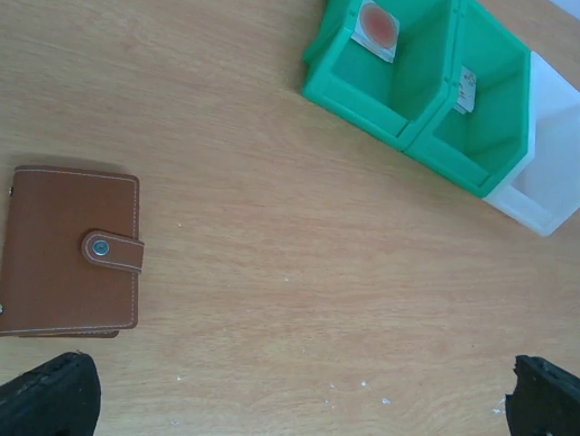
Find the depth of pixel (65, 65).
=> 12.5 inches
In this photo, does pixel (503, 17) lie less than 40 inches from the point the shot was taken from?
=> Yep
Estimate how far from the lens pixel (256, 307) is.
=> 13.9 inches
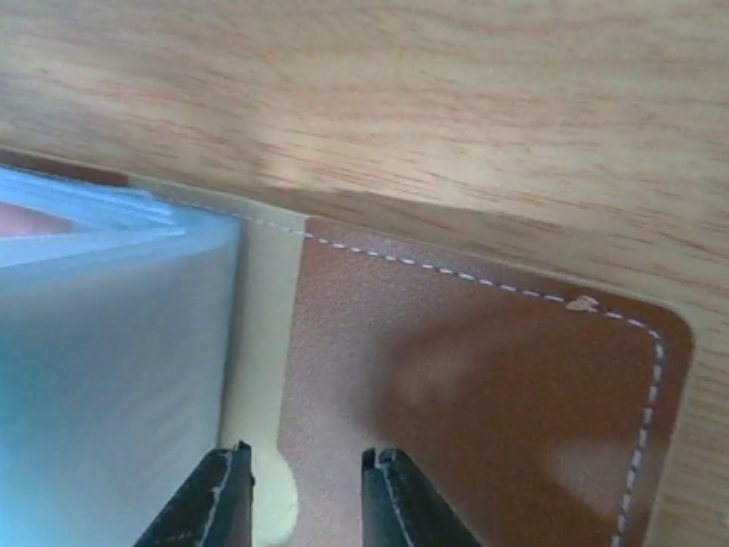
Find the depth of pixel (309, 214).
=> 4.8 inches
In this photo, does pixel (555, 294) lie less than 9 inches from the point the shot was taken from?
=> Yep
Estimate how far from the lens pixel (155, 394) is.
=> 4.3 inches
